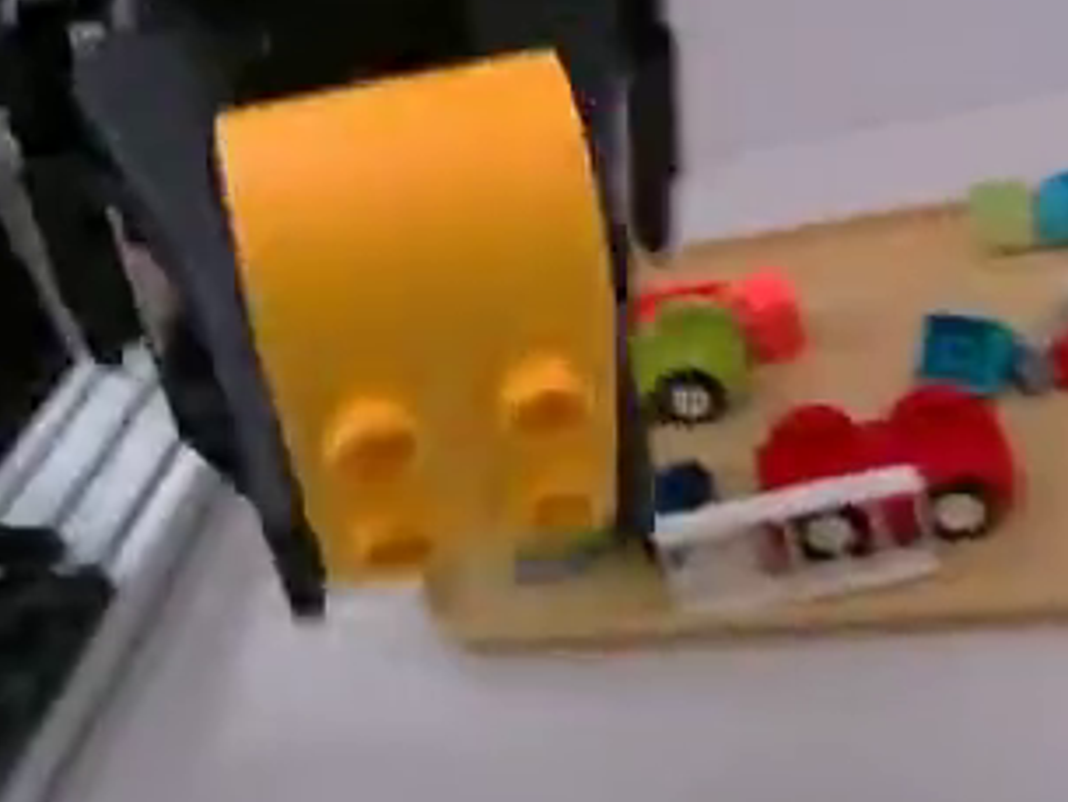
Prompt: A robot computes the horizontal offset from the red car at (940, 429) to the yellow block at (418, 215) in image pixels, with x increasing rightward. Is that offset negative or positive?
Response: negative

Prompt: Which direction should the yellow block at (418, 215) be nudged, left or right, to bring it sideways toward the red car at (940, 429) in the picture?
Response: right

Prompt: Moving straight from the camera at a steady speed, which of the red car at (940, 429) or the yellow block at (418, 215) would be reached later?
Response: the red car

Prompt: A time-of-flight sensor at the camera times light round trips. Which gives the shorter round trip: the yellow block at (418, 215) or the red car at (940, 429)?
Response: the yellow block

